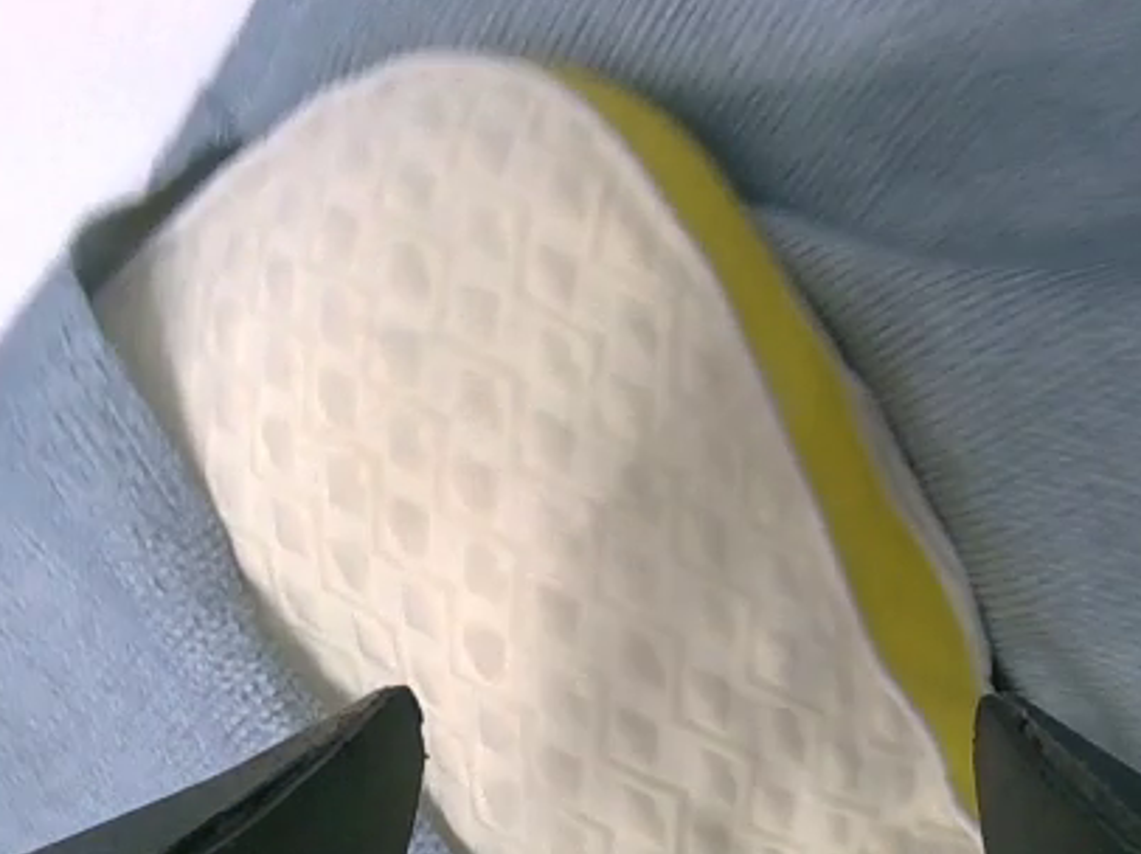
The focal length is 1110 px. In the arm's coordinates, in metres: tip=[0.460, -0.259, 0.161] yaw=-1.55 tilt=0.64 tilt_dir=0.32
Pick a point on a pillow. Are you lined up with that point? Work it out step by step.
Pillow: pixel (521, 462)
Spot straight below the gripper: (788, 591)
Error right in the picture ≈ -0.048 m
Error up in the picture ≈ 0.024 m
Picture right, in the arm's axes = (cos(yaw), sin(yaw)) = (cos(-1.55), sin(-1.55)) = (0.021, -1.000)
Picture up, in the arm's axes = (-sin(yaw), cos(yaw)) = (1.000, 0.021)
Move = error right · picture right + error up · picture up = -0.048 · (0.021, -1.000) + 0.024 · (1.000, 0.021) = (0.023, 0.049) m
New position = tip + move = (0.460, -0.259) + (0.023, 0.049) = (0.483, -0.210) m
Length of the move = √(0.023² + 0.049²) = 0.054 m
Lined up (within 0.02 m)? 0.054 ≥ 0.02, so no
